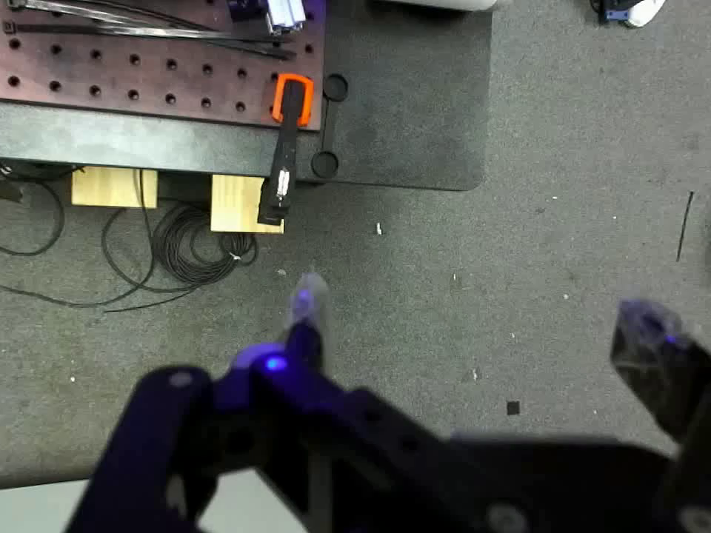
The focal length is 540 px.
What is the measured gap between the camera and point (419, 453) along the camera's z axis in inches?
3.26

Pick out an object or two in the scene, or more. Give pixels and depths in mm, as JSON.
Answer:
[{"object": "perforated board", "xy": [126, 70], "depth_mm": 392}]

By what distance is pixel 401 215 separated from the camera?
1.22 meters

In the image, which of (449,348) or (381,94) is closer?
(381,94)

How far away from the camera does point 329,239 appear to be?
1172 mm

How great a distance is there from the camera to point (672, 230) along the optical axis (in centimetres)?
147.5

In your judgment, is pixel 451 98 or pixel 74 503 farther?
pixel 74 503

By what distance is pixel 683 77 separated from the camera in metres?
1.46

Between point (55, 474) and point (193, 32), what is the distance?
0.95m

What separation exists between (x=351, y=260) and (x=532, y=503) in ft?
3.68

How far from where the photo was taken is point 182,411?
0.321 ft

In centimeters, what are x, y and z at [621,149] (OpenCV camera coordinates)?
(68.9, -30.3, 140.8)

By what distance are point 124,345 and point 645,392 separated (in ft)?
3.42

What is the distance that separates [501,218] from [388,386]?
481 mm

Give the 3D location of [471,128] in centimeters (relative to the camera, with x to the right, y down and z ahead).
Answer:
(10.4, -12.4, 48.6)

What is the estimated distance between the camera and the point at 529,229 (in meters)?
1.33

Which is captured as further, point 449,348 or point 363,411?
point 449,348

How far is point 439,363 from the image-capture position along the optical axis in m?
1.27
